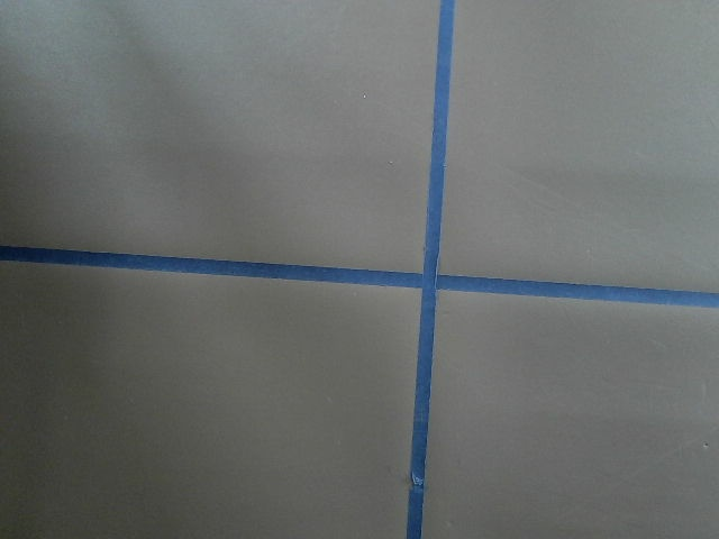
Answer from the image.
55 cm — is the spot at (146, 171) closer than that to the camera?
yes
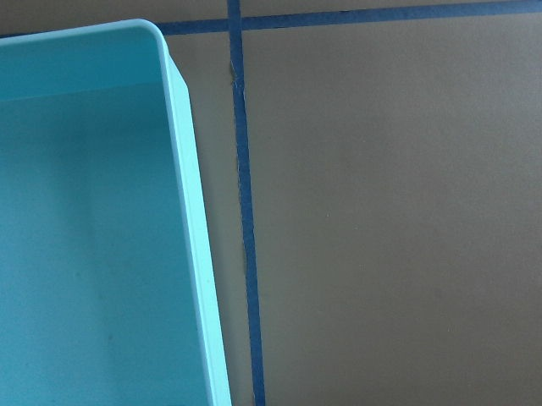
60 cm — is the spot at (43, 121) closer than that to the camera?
yes
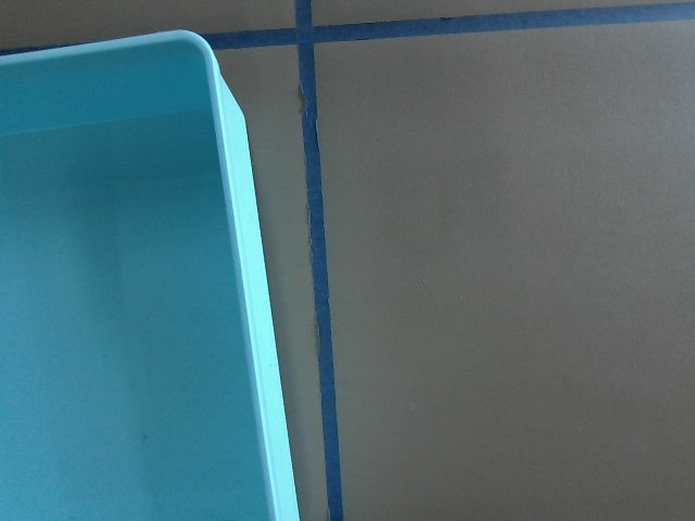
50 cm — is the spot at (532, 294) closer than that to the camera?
yes
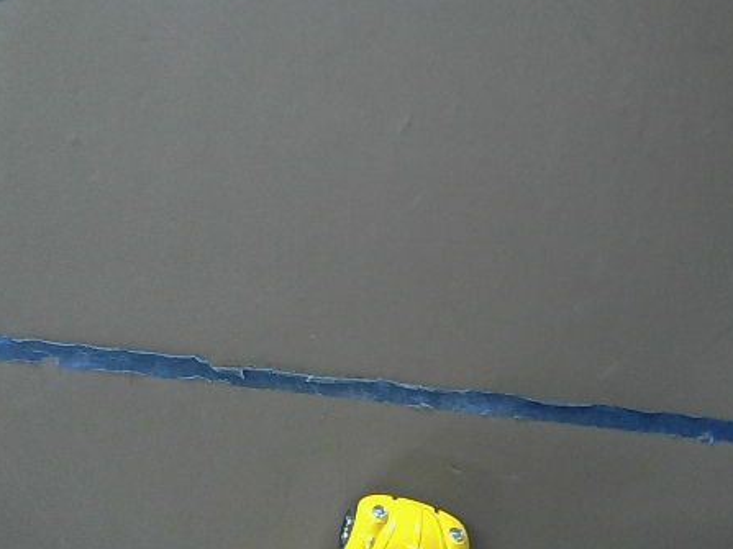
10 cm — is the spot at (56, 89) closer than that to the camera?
no
